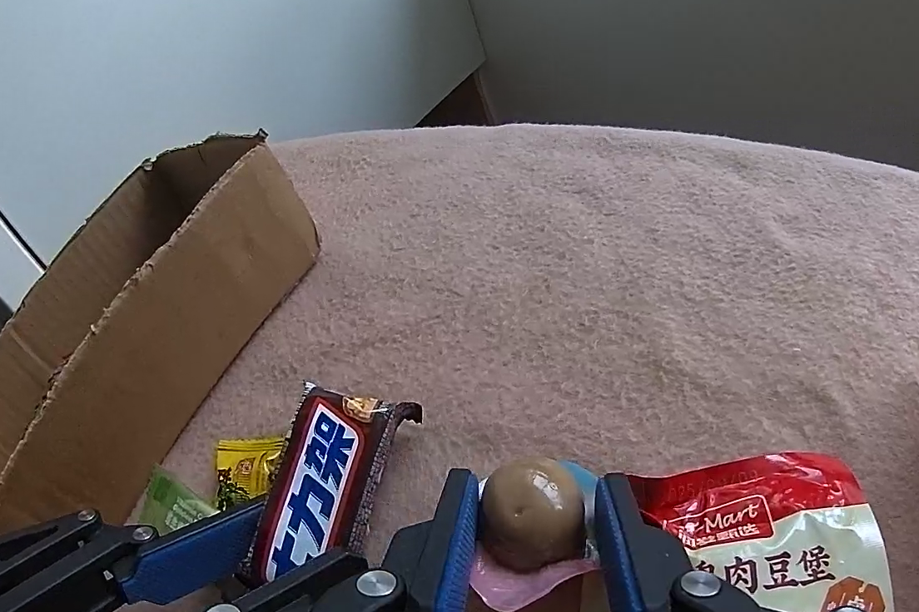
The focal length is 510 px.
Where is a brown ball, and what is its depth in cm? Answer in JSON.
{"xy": [529, 527], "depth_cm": 10.8}
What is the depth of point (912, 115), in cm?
45.2
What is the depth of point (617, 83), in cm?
62.2
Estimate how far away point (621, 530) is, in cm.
9.5
